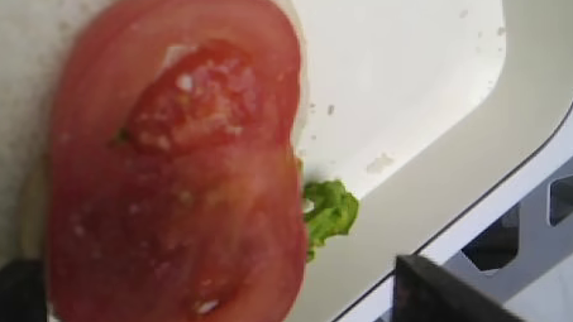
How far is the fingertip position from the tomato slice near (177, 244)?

2.3 centimeters.

